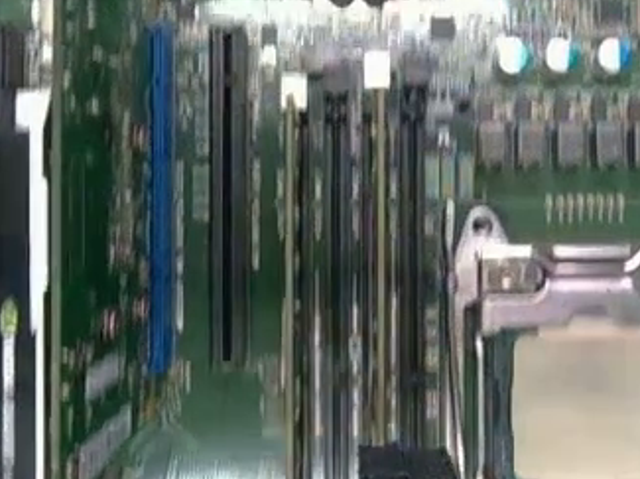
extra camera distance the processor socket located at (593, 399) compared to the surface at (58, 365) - 2.3 in
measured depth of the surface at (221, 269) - 8.3 in
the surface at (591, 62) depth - 8.0 in
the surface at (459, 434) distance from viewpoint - 8.3 in
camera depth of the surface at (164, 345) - 8.3 in
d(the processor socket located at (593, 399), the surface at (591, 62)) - 3.5 in
